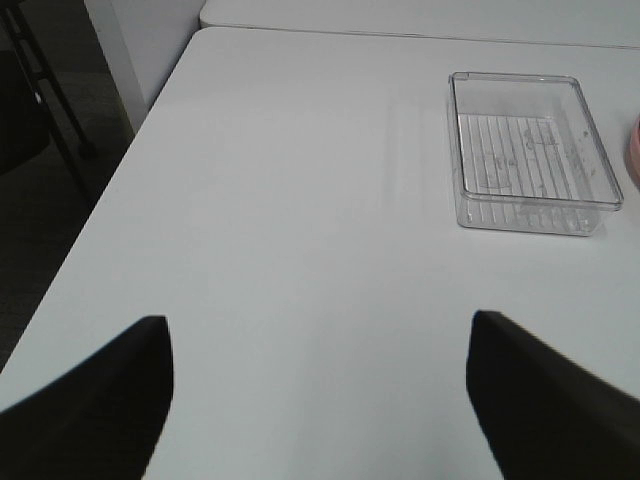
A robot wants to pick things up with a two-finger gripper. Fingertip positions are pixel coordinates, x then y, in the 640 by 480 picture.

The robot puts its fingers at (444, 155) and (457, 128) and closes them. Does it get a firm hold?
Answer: No

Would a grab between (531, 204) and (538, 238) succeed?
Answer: Yes

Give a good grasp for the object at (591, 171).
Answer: [[430, 151], [473, 154]]

